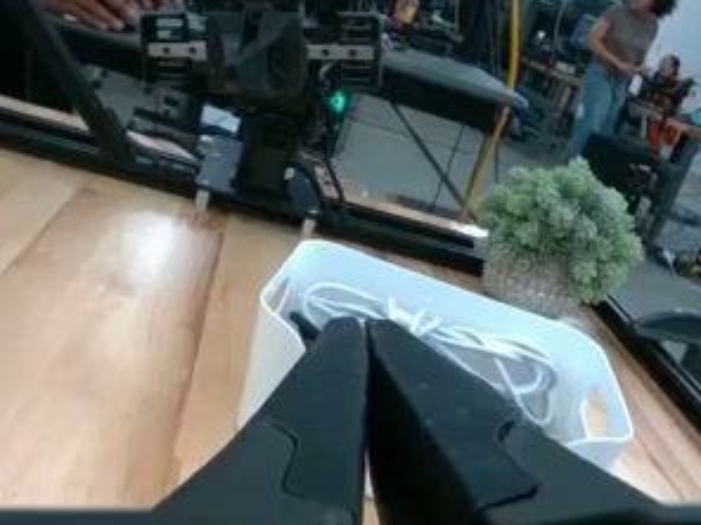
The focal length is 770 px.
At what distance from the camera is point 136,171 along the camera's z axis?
2.422 ft

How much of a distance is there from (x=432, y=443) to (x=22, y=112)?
2.600 ft

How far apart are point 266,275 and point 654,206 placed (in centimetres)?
496.5

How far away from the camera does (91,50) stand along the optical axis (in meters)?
1.134

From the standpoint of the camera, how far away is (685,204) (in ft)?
17.434

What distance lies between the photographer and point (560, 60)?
5.464 m

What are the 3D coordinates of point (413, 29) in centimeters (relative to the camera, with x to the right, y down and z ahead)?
(12.4, -47.2, 155.3)

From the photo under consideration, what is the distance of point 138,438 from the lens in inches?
15.49

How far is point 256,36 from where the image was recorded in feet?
1.780

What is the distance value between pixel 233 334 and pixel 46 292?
0.126m

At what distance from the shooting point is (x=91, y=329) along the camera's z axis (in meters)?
0.470

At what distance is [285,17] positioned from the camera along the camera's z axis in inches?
21.37

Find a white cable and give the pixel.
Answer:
(477, 348)

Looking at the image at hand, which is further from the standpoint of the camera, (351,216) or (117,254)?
(351,216)

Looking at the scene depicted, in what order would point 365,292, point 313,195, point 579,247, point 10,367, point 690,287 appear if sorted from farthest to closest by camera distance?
point 690,287 → point 313,195 → point 579,247 → point 365,292 → point 10,367

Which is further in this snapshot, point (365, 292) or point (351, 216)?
point (351, 216)

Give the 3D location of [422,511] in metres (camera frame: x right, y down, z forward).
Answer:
(0.007, 0.025, 0.079)

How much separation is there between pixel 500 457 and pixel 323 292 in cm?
40.8
